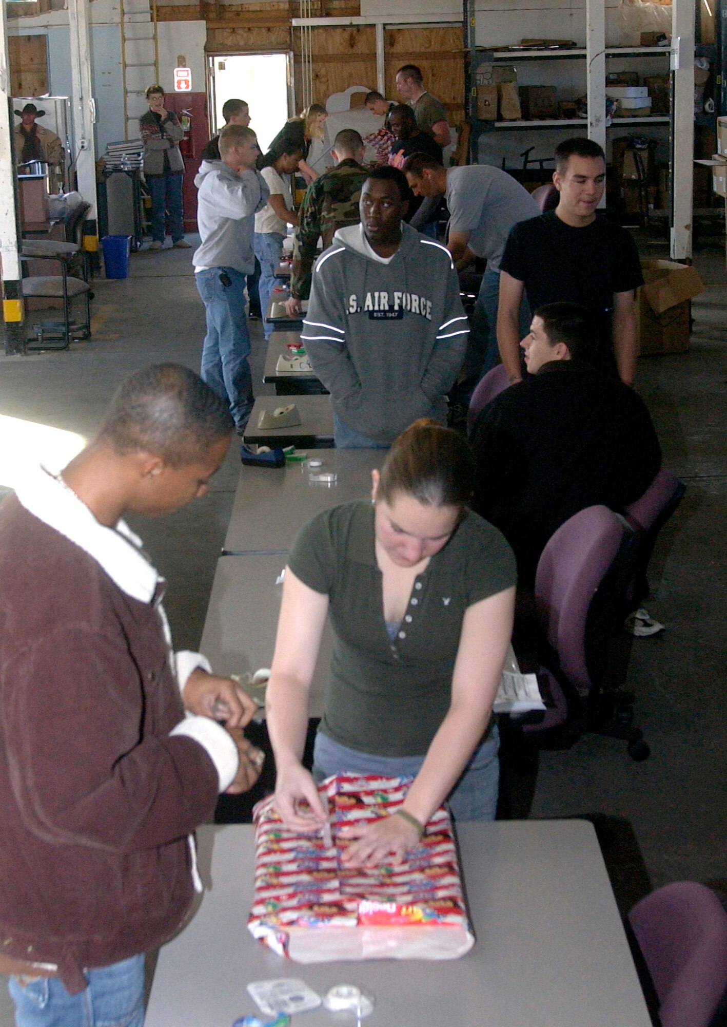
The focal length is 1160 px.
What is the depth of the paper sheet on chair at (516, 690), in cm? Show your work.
Opposite edges: (492, 707), (545, 707)
True size ≈ 11.5 cm
Apparent size = 545 − 492 = 53 px
Depth = focal length × true size / apparent size = 1160 × 11.5 / 53 = 251.7 cm
